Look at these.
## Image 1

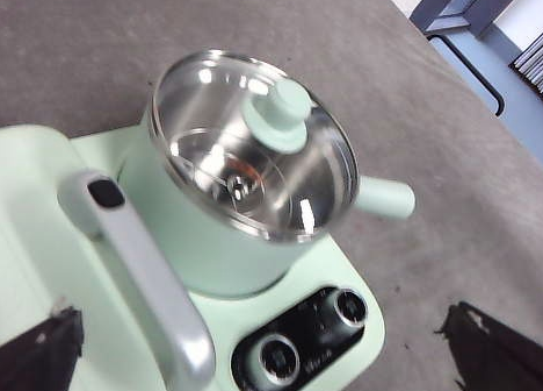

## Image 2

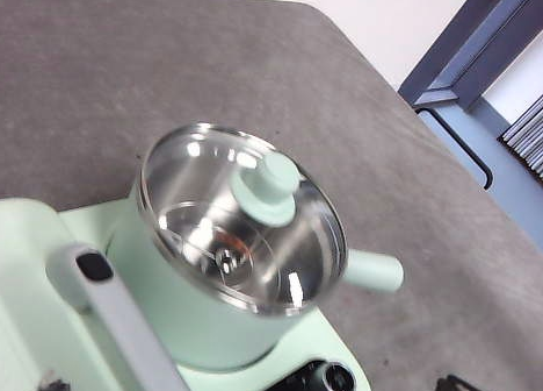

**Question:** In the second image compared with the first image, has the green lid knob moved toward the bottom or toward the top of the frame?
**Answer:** toward the bottom

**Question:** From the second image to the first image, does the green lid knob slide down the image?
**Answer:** no

